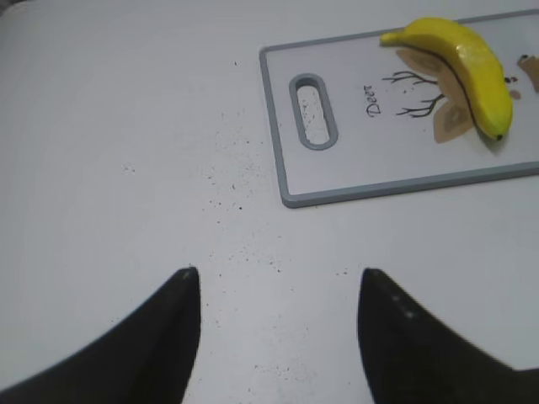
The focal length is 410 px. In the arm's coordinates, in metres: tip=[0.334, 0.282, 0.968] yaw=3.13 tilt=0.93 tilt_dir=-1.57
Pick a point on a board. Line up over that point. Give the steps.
Board: pixel (354, 181)
Spot straight below the gripper: (279, 395)
Gap right in the picture ≈ 0.070 m
Gap up in the picture ≈ 0.180 m
Picture right, in the arm's axes = (cos(yaw), sin(yaw)) = (cos(3.13), sin(3.13)) = (-1.000, 0.012)
Picture up, in the arm's axes = (-sin(yaw), cos(yaw)) = (-0.012, -1.000)
Move = gap right × picture right + gap up × picture up = 0.070 × (-1.000, 0.012) + 0.180 × (-0.012, -1.000) = (-0.072, -0.179) m
Target = tip + move = (0.334, 0.282) + (-0.072, -0.179) = (0.262, 0.103) m
Distance to move = √((-0.072)² + (-0.179)²) = 0.193 m
Already lined up (within 0.02 m)? 0.193 ≥ 0.02, so no
